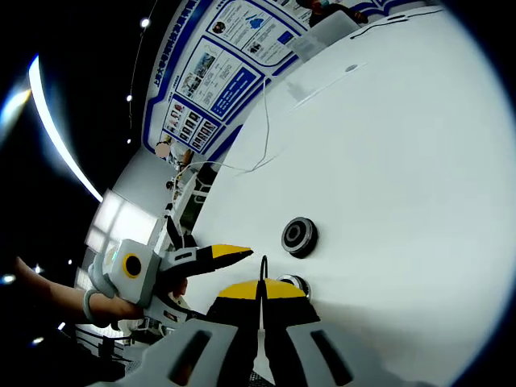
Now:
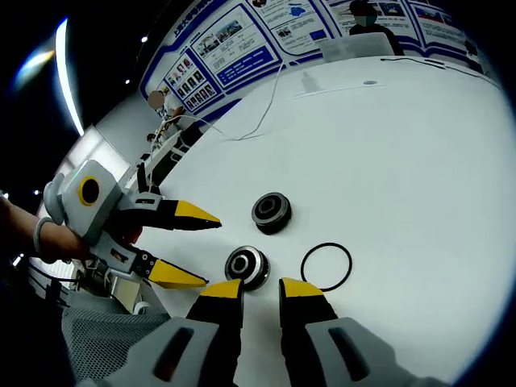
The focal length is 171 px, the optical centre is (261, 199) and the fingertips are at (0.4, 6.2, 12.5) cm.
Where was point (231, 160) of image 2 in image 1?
[251, 194]
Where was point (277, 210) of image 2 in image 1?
[304, 235]
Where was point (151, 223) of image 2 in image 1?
[193, 272]
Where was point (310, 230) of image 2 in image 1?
[337, 246]
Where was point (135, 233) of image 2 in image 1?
[181, 285]
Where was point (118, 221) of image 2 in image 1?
[163, 280]
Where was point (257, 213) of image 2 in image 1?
[286, 242]
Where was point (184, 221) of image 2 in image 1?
[222, 259]
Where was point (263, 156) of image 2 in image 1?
[278, 182]
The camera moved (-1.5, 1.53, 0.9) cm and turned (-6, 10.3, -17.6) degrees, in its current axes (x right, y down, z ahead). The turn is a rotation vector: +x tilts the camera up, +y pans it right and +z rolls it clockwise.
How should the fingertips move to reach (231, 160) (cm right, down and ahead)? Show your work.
Same point in image 1: (251, 194)
Lens distortion: small
Without the rotation = (251, 194) rotated by (6, -10.3, 17.6) degrees = (225, 168)
Shift in y = 168 - 160 = 8 px, too small to triangulate
Depth ≈ 34.6 cm
Right of the camera = (x - centre x) * depth / focal length = (231 - 261) * 34.6 / 171 = -6.1 cm
Down from the camera = (y - centre y) * depth / focal length = (160 - 199) * 34.6 / 171 = -7.9 cm
Offset = (right, down, depth) - fingertips = (-6.1, -7.9, 34.6) - (0.4, 6.2, 12.5) = (-6.5, -14.1, 22.1) cm
Would the fingertips close on that exact spot? no
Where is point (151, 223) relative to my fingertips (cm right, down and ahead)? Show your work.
Same point in image 1: (193, 272)
Lens distortion: too large to triangulate
Depth ≈ 14.9 cm
Right of the camera ≈ -11.4 cm
Down from the camera ≈ 2.5 cm
Offset = (right, down, depth) - fingertips = (-11.4, 2.5, 14.9) - (0.4, 6.2, 12.5) = (-11.8, -3.7, 2.4) cm
Would the fingertips close on that exact spot? no
